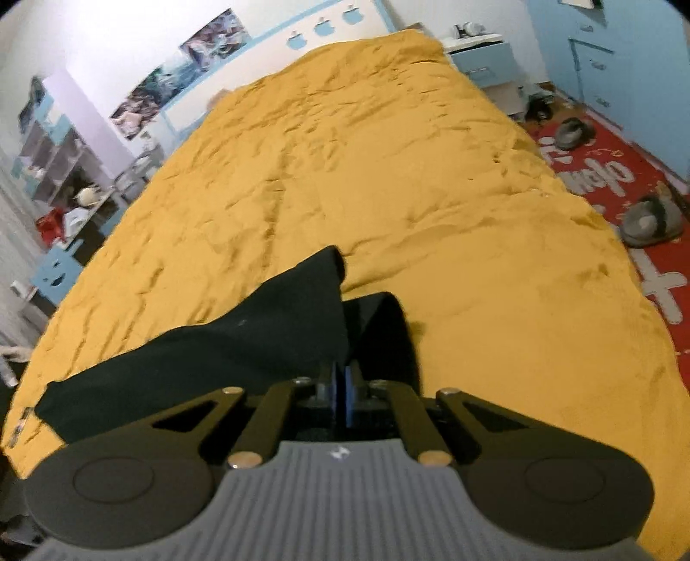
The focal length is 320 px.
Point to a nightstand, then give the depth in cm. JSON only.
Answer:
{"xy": [482, 56], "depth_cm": 107.0}

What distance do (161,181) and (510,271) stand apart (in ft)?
5.04

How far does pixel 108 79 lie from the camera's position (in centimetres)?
151.2

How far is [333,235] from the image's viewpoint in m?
0.35

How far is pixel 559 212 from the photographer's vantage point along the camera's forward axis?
0.25 metres

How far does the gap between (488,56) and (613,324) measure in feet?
4.83

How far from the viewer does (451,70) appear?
0.74 metres

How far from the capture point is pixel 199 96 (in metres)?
1.68

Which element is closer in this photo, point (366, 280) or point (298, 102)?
point (366, 280)

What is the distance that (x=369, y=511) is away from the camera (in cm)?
4.6

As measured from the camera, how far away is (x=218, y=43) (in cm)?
143.1

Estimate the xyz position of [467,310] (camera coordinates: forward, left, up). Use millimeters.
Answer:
(208, -84, -15)

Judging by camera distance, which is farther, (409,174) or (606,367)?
(409,174)

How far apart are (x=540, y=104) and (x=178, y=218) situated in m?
1.74

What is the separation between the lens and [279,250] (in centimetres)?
39.8

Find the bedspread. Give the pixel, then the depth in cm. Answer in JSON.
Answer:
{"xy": [388, 172], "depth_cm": 41.0}

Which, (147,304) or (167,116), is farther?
(167,116)

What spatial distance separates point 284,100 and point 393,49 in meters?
0.48

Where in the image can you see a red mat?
(625, 181)

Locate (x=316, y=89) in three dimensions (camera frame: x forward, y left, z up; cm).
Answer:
(106.7, 10.8, 76.5)
